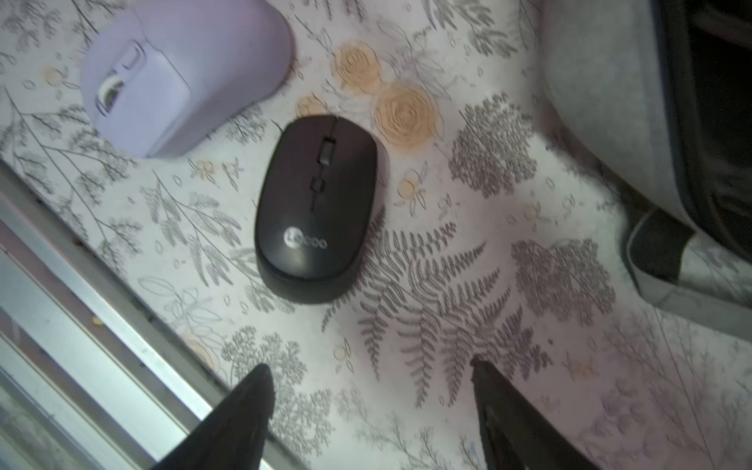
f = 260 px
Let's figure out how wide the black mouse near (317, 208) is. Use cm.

Probably around 5.8 centimeters.

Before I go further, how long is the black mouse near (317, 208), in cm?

Around 9.9 centimeters long.

